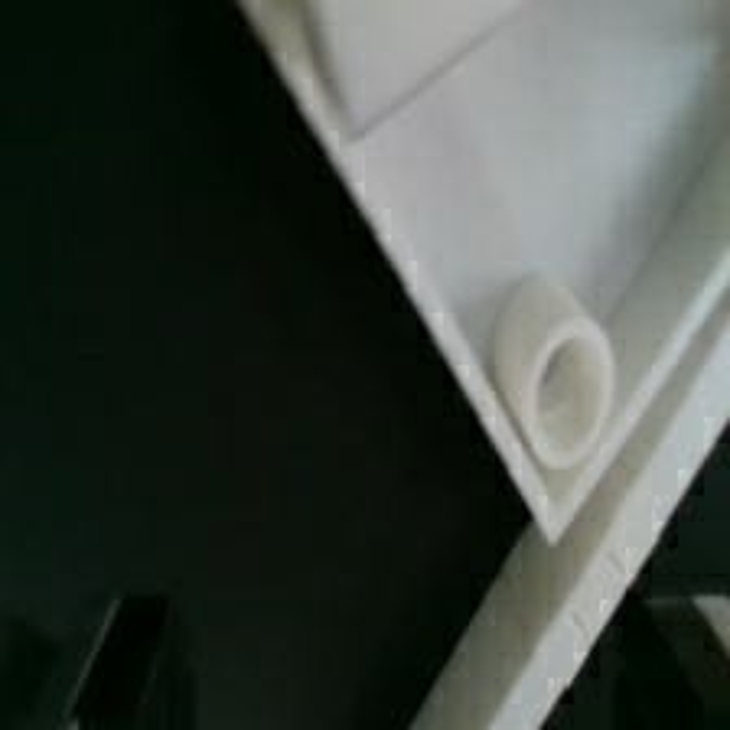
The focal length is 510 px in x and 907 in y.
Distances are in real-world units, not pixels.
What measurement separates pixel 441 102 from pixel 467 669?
0.446 ft

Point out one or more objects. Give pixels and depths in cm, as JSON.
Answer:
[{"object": "corner socket", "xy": [558, 369], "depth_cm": 18.9}]

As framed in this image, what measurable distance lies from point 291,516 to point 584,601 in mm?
116

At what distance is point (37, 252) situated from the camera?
159 mm

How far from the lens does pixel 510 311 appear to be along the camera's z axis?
0.187m

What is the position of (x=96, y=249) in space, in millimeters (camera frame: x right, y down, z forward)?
(-86, -19, 163)

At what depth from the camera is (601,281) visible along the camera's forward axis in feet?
0.666

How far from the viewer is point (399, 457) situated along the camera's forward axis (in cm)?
20.4

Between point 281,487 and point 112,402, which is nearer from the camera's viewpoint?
point 112,402

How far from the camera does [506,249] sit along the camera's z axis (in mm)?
191

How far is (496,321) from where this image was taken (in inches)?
7.55

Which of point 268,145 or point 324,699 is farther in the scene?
point 324,699

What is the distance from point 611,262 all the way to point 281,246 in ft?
0.417

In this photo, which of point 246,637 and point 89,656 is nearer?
point 89,656

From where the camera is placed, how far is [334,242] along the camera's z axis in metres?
0.178

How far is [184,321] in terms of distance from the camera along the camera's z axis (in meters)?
0.174

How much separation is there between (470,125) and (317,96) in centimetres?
6.0

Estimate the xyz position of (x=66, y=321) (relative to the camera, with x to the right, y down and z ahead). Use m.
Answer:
(-0.097, -0.007, 0.166)
